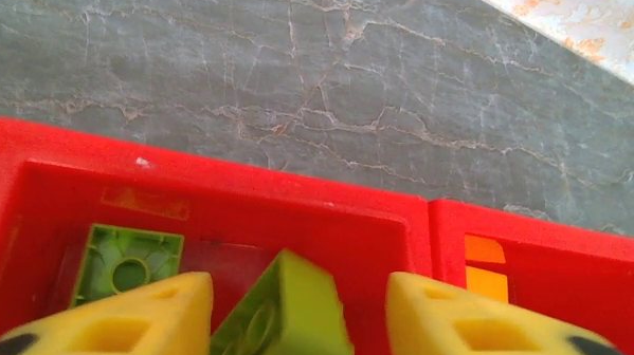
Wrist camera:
> left or right to line up w/ the lime green studded plastic brick near (124, 259)?
Left, no doubt.
> how far in front of the tool tip is the lime green studded plastic brick near (124, 259), along the approach
Measure in millimeters.
The lime green studded plastic brick near (124, 259): 41 mm.
